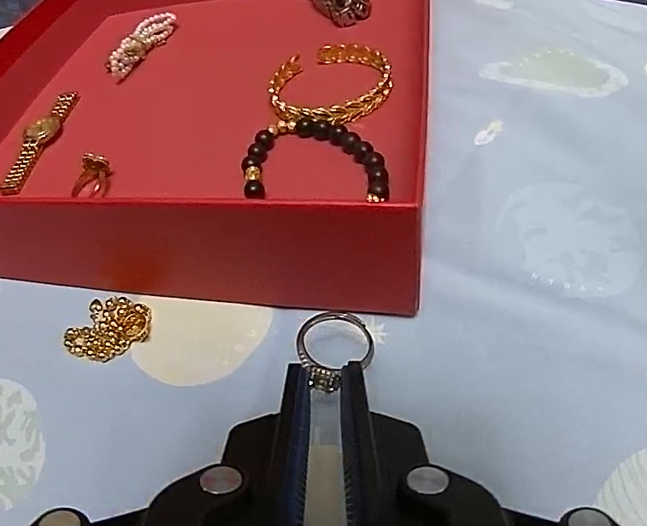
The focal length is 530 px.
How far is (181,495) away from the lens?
0.250 feet

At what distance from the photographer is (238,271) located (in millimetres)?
158

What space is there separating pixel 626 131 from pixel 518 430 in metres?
0.14

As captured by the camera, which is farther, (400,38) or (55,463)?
(400,38)

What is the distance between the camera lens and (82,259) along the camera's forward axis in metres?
0.17

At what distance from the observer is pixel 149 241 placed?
0.500 ft

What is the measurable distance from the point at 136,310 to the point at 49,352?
3.8 cm

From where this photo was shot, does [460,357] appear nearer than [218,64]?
Yes

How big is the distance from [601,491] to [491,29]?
0.757 feet

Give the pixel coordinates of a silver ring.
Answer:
(333, 344)

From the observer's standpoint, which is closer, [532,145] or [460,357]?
[460,357]

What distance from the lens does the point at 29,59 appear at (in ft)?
0.89

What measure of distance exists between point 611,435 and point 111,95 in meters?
0.28

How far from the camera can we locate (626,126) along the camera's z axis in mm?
201

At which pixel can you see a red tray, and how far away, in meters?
[169, 251], 0.155 meters

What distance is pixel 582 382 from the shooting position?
0.14 m

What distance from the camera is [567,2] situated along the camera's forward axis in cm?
27.5

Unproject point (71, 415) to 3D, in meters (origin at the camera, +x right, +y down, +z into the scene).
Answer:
(-0.083, 0.051, 0.156)

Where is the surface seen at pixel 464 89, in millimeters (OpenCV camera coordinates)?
(64, -79, 225)
